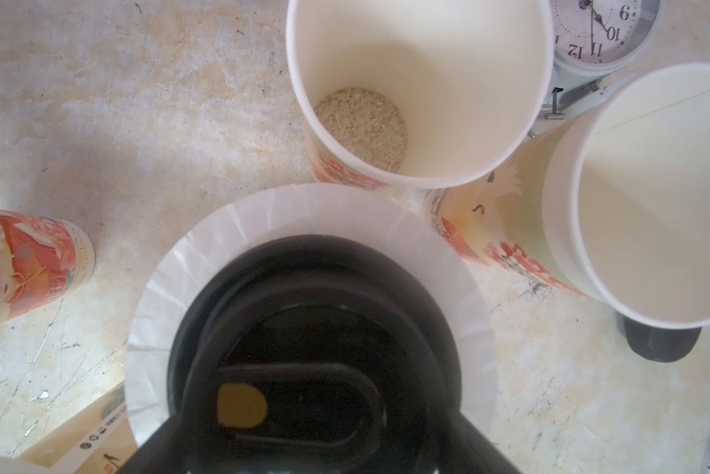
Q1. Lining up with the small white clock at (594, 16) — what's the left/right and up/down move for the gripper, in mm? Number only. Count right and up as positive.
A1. [+206, +129]

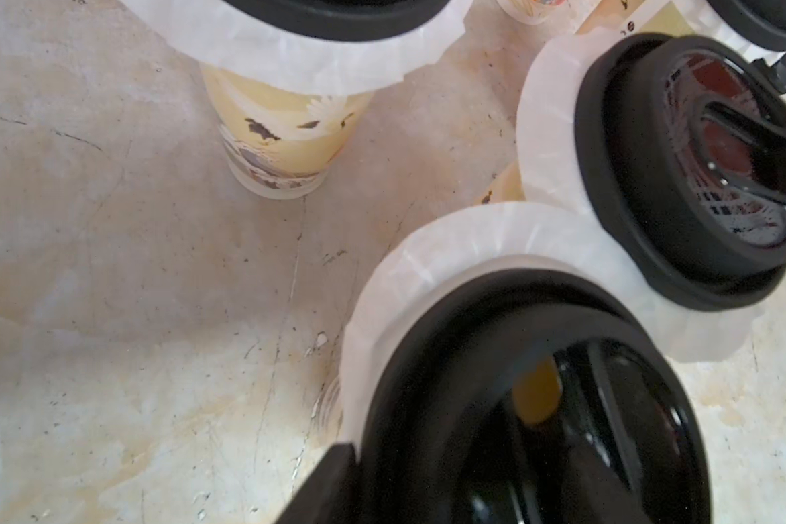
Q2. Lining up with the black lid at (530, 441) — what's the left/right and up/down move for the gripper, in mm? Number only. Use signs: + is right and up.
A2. [+14, +11]

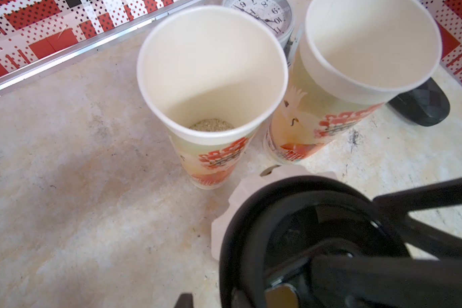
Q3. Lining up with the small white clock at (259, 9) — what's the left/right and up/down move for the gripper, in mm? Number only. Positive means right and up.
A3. [+69, +141]

